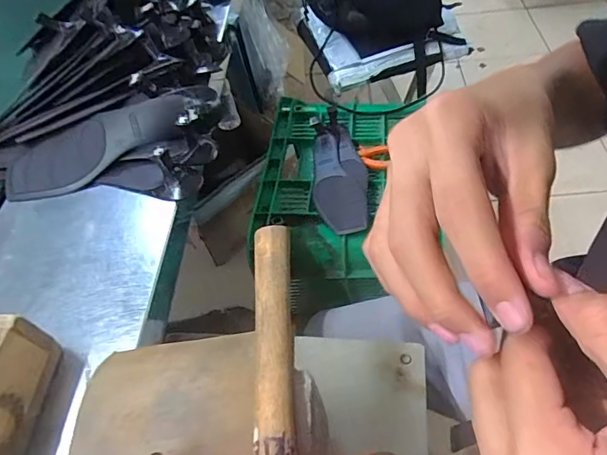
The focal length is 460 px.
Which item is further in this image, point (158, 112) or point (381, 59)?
point (381, 59)

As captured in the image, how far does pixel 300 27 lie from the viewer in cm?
112.0

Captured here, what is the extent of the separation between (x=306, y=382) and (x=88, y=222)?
30.6 centimetres

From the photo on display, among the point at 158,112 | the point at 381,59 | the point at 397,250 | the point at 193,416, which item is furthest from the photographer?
the point at 381,59

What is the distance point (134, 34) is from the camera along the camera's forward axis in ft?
1.868

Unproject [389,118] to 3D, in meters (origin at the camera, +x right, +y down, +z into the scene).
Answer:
(0.169, -0.213, 0.877)

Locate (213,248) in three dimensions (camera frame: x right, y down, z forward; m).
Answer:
(-0.263, 0.061, 1.409)

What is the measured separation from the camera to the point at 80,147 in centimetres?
54.6

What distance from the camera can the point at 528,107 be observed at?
0.195 metres

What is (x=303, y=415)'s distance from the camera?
0.313 metres

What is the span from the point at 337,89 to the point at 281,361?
71.6cm

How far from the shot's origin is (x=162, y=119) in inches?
21.10

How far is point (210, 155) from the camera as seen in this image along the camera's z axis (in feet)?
1.767

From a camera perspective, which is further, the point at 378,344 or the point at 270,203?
the point at 270,203

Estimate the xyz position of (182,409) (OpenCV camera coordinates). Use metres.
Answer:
(-0.081, 0.124, 0.329)

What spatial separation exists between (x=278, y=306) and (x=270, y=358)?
0.135ft

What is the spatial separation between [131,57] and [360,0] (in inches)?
21.09

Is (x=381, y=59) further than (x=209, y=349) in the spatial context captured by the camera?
Yes

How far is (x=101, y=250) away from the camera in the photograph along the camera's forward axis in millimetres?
478

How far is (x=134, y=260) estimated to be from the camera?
1.518ft

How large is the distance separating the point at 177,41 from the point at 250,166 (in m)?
0.697

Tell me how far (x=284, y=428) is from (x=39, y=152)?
1.426 feet

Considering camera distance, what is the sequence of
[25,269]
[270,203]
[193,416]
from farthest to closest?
1. [270,203]
2. [25,269]
3. [193,416]
